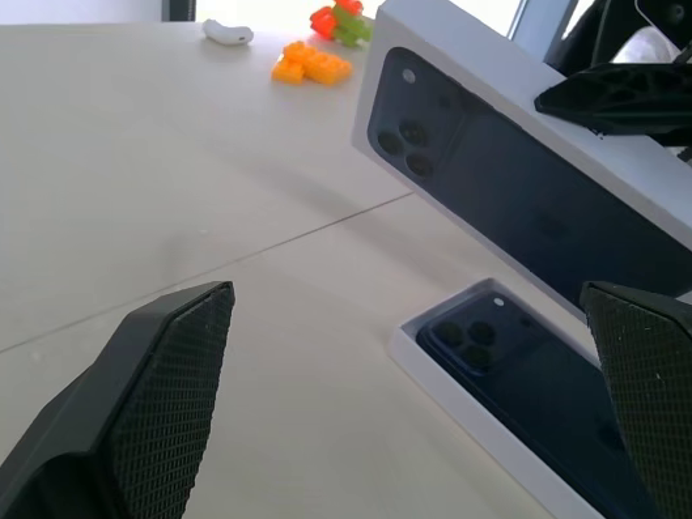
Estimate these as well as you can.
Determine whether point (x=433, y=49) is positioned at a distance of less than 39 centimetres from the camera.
yes
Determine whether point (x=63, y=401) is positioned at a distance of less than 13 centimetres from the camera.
yes
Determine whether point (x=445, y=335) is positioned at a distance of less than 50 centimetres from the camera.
yes
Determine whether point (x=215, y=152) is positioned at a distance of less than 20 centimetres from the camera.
no
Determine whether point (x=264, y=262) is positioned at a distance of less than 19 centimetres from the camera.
no
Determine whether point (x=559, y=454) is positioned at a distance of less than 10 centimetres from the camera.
no
